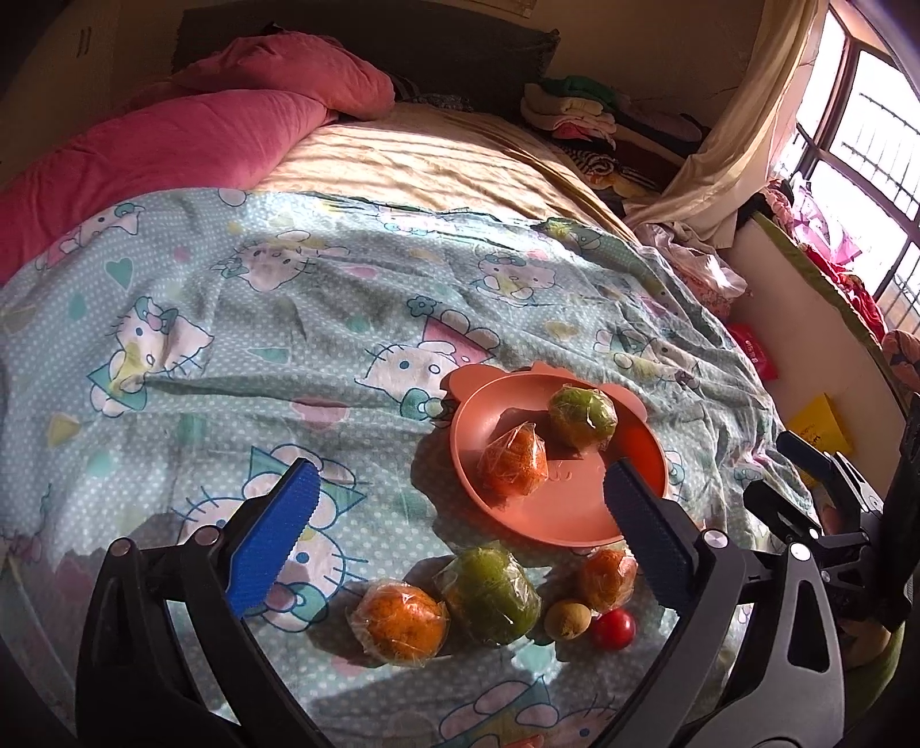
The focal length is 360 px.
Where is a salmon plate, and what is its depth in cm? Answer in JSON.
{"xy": [575, 501], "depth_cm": 21.4}
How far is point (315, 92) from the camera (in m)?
0.587
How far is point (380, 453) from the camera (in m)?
0.201
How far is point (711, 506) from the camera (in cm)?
22.8
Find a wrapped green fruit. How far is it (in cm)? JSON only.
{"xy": [581, 418], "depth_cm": 22.4}
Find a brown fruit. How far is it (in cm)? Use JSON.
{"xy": [567, 620], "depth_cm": 14.8}
